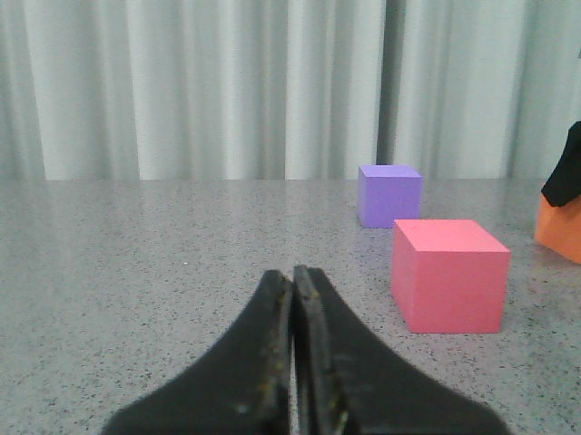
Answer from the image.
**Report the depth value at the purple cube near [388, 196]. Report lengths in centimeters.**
About 48.4cm

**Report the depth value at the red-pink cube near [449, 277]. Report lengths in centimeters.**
About 28.9cm

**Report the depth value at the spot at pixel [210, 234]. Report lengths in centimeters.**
About 47.7cm

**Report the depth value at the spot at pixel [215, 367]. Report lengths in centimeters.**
About 6.8cm

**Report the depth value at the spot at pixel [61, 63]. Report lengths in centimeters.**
About 66.3cm

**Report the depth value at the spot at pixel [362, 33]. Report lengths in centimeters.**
About 66.4cm

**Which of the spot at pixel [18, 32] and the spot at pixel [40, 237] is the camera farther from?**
The spot at pixel [18, 32]

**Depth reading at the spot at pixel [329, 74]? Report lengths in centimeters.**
About 69.7cm

